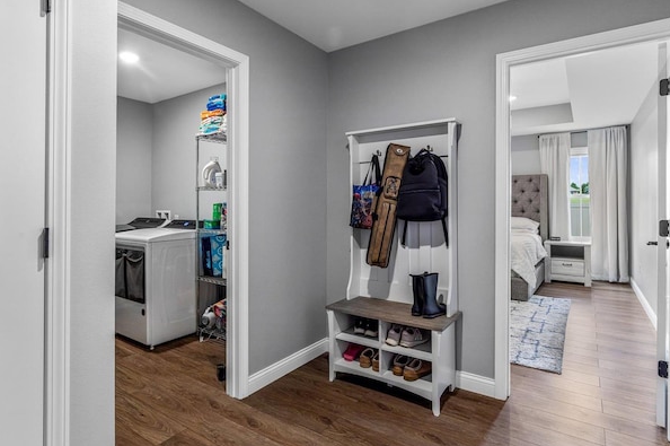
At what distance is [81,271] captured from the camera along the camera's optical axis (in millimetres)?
1214

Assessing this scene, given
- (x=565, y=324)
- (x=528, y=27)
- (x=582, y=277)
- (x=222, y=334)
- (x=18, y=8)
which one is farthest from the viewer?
(x=582, y=277)

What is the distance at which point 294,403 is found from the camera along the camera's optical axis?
237 centimetres

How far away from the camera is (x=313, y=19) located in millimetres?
2596

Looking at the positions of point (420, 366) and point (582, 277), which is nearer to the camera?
point (420, 366)

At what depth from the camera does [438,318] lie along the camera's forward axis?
2.41 meters

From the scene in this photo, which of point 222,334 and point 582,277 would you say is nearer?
point 222,334

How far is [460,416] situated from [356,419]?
60 centimetres

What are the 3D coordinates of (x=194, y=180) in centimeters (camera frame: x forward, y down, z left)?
(412, -46, 151)

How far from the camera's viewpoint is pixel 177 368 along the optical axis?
290 centimetres

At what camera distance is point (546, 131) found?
6190 millimetres

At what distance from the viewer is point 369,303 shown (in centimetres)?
277

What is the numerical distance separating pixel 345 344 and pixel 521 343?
165cm

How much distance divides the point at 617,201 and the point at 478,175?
471 centimetres

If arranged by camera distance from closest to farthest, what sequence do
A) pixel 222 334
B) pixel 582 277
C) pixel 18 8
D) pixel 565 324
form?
pixel 18 8 → pixel 222 334 → pixel 565 324 → pixel 582 277

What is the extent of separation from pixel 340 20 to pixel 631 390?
10.2 feet

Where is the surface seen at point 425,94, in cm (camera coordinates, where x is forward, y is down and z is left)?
(268, -90, -63)

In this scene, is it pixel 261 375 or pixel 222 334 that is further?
pixel 222 334

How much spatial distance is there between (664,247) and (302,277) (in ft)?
7.23

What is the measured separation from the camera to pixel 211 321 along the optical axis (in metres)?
3.39

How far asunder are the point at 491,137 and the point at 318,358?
2068mm

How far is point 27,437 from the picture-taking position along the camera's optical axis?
1129mm

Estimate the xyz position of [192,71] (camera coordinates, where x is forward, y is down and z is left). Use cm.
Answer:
(359, -142, 134)
